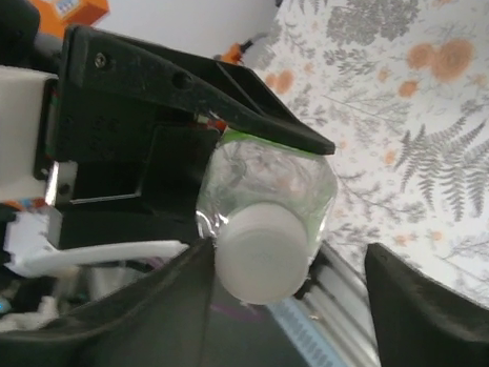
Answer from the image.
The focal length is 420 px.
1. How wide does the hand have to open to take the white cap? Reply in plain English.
0.03 m wide.
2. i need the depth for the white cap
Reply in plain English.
0.14 m from the camera.
